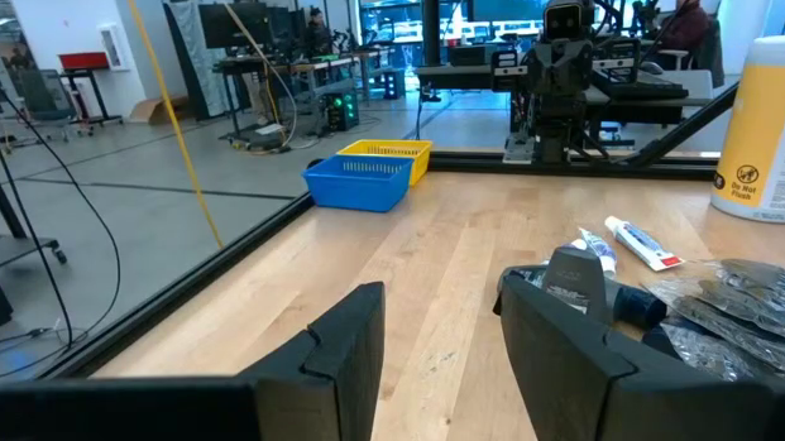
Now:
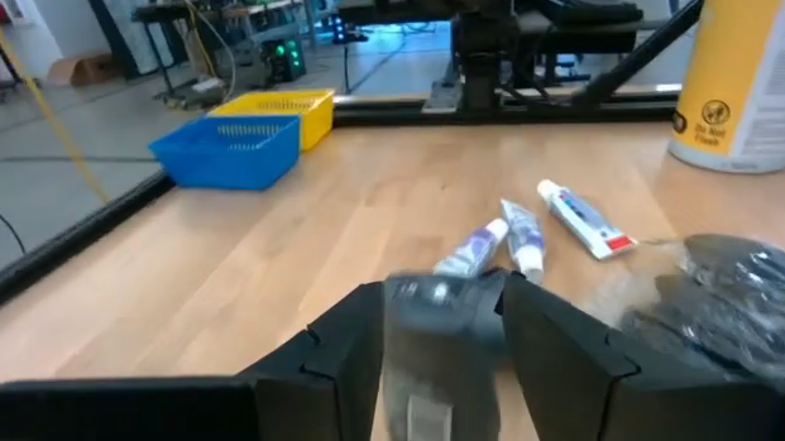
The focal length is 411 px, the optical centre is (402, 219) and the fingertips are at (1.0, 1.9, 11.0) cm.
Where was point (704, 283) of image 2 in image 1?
[735, 285]
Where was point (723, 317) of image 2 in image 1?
[747, 303]
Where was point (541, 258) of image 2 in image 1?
[614, 265]
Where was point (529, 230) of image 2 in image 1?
[603, 247]
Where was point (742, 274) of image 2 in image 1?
[763, 280]
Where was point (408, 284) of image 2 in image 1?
[535, 272]
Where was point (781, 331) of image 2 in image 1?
out of view
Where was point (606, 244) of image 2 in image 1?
[660, 261]
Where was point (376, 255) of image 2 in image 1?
[486, 260]
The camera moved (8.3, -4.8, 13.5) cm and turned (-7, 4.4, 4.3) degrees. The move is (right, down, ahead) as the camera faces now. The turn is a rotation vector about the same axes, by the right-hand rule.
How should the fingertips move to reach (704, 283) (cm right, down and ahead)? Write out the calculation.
Match in image 1: (735, 285)
Lens distortion: small
Corrected for the turn = (735, 285) rotated by (7, -4.4, -4.3) degrees = (685, 210)
Disparity in y = 210 - 283 = -73 px
Pixels from centre = 210 - 219 = -9 px
Depth = (focal length * move down - pixels from centre * move ahead) / disparity = (411 * (-4.8) - (-9) * 13.5) / (-73) = (-1972.8 - (-121.5)) / (-73) = -1851.3 / (-73) = 25.4 cm
Right of the camera ~ 18.9 cm
Down from the camera ~ 4.0 cm
From the fingertips = (right, down, depth) - fingertips = (18.9, 4.0, 25.4) - (1.0, 1.9, 11.0) = (17.9, 2.1, 14.4) cm
Between the fingers? no
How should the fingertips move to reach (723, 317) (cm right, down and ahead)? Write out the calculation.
Match in image 1: (747, 303)
Lens distortion: small
Corrected for the turn = (747, 303) rotated by (7, -4.4, -4.3) degrees = (695, 225)
Disparity in y = 225 - 317 = -92 px
Pixels from centre = 225 - 219 = 6 px
Depth = (focal length * move down - pixels from centre * move ahead) / disparity = (411 * (-4.8) - 6 * 13.5) / (-92) = (-1972.8 - 81) / (-92) = -2053.8 / (-92) = 22.3 cm
Right of the camera ~ 17.7 cm
Down from the camera ~ 5.4 cm
From the fingertips = (right, down, depth) - fingertips = (17.7, 5.4, 22.3) - (1.0, 1.9, 11.0) = (16.7, 3.5, 11.3) cm
Between the fingers? no
